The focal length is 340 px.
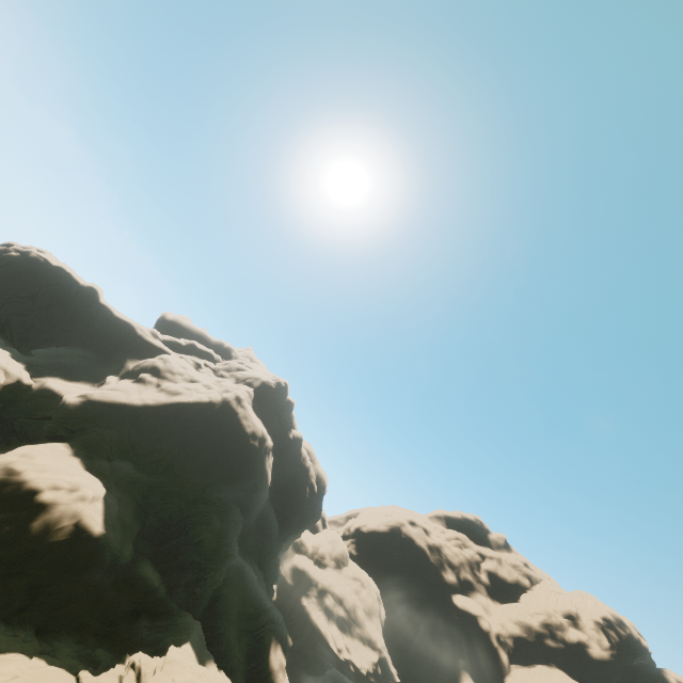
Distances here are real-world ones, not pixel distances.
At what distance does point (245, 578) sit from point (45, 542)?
26.3m

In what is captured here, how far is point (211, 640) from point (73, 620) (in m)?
15.5

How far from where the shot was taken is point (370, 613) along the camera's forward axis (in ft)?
246

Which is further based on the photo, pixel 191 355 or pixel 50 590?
pixel 191 355

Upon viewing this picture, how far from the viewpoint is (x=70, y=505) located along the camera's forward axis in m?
23.6

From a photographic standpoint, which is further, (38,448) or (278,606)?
(278,606)

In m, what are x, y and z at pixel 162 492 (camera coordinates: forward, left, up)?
(34.66, 18.14, -15.32)

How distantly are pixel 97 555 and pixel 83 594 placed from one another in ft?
8.43

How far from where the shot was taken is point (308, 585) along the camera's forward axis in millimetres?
78500

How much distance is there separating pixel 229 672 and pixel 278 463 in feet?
89.1

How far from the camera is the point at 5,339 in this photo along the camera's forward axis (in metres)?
40.6

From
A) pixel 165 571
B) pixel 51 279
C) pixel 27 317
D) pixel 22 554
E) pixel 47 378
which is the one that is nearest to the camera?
pixel 22 554

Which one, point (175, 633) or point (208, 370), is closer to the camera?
point (175, 633)

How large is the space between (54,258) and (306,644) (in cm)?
8372

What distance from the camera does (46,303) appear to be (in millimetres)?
44594

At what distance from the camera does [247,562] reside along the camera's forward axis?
148 feet

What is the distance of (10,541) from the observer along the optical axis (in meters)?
20.4

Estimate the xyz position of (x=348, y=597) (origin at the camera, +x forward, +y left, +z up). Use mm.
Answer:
(75250, -1529, -56320)

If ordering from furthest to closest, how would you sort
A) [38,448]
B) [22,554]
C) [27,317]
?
1. [27,317]
2. [38,448]
3. [22,554]

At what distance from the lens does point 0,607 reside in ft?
65.8

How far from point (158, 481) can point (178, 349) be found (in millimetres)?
24370

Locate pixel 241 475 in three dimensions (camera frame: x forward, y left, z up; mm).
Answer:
(40344, 11788, -15822)

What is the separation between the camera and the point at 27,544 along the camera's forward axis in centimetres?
2084
